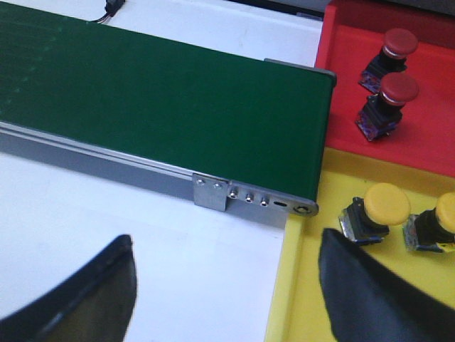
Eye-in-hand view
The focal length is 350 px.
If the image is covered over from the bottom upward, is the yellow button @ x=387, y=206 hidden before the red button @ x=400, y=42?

yes

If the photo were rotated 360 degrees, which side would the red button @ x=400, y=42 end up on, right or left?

right

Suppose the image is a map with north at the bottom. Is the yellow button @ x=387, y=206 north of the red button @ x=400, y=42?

yes

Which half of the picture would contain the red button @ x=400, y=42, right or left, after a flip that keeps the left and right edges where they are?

right

